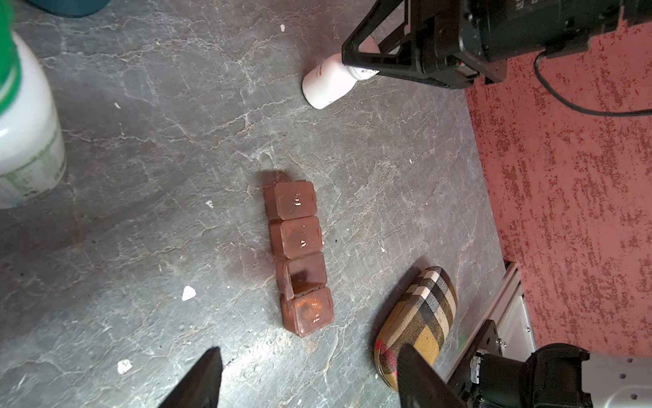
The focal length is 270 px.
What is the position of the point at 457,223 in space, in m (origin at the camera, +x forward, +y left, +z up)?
(0.467, -0.220, -0.030)

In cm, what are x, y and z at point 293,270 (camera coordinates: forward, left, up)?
(21.3, 2.7, -5.0)

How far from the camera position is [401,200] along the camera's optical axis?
1.196 ft

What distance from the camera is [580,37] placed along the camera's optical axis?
136 millimetres

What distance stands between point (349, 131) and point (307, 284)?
170mm

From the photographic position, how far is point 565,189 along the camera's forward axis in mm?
553

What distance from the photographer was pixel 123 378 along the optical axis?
0.146 meters

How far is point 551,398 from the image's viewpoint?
0.311 m

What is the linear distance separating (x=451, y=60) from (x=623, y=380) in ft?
1.163

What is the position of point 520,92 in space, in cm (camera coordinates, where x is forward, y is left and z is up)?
(56.4, -38.7, 20.8)

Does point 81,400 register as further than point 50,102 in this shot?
Yes

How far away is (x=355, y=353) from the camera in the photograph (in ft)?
0.886

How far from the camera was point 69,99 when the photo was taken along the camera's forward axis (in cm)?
14.7

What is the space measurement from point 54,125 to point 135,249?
0.087m

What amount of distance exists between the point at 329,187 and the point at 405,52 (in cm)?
13.6

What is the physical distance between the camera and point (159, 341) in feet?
0.526

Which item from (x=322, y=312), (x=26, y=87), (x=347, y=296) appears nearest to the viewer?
(x=26, y=87)

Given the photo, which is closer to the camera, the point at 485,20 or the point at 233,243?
the point at 485,20

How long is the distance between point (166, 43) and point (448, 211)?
428 millimetres

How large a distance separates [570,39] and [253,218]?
212 millimetres

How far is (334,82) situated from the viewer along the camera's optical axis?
24.4cm

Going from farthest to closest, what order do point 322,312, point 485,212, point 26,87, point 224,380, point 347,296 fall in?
1. point 485,212
2. point 347,296
3. point 322,312
4. point 224,380
5. point 26,87
